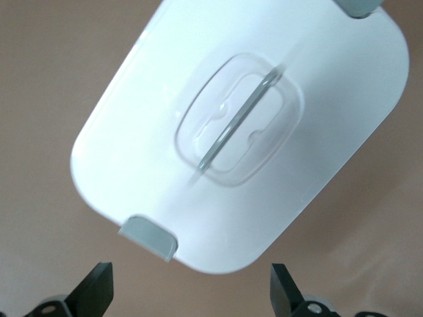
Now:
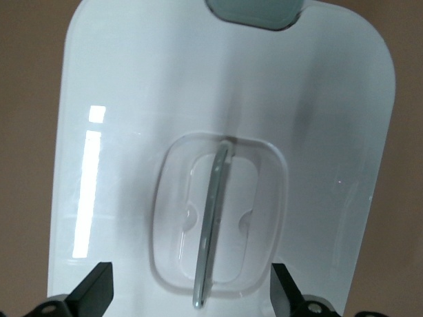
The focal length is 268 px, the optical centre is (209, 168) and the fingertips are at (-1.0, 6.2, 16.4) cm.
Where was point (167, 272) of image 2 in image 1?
[183, 142]
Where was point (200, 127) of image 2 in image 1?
[264, 53]
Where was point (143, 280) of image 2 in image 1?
[166, 137]
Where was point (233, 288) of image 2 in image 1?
[221, 178]
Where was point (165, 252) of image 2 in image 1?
[190, 127]
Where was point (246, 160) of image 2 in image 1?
[279, 94]
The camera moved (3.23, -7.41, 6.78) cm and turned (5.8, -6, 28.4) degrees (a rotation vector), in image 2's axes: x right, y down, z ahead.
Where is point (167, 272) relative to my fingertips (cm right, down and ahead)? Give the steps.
In image 1: (183, 142)
Lens distortion: small
With the camera's turn undone = (183, 142) rotated by (-5.8, 6, -28.4) degrees = (207, 177)
Parallax in y = 177 - 272 = -95 px
Pixels from centre = 177 - 168 = 9 px
Depth = (focal length * move down - pixels from centre * move ahead) / parallax = (268 * (-7.41) - 9 * 6.78) / (-95) = (-1985.88 - 61.02) / (-95) = -2046.9 / (-95) = 21.5 cm
Right of the camera = (x - centre x) * depth / focal length = (167 - 209) * 21.5 / 268 = -3.4 cm
Down from the camera = (y - centre y) * depth / focal length = (272 - 168) * 21.5 / 268 = 8.3 cm
Offset = (right, down, depth) - fingertips = (-3.4, 8.3, 21.5) - (-1.0, 6.2, 16.4) = (-2.4, 2.1, 5.1) cm
Between the fingers? no
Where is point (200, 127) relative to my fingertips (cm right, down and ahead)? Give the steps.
In image 1: (264, 53)
Lens distortion: small
With the camera's turn undone = (264, 53) rotated by (-5.8, 6, -28.4) degrees = (236, 63)
Parallax in y = 63 - 127 = -64 px
Pixels from centre = 63 - 168 = -105 px
Depth = (focal length * move down - pixels from centre * move ahead) / parallax = (268 * (-7.41) - (-105) * 6.78) / (-64) = (-1985.88 - (-711.9)) / (-64) = -1273.98 / (-64) = 19.9 cm
Right of the camera = (x - centre x) * depth / focal length = (200 - 209) * 19.9 / 268 = -0.7 cm
Down from the camera = (y - centre y) * depth / focal length = (127 - 168) * 19.9 / 268 = -3.0 cm
Offset = (right, down, depth) - fingertips = (-0.7, -3.0, 19.9) - (-1.0, 6.2, 16.4) = (0.3, -9.2, 3.5) cm
Between the fingers? no
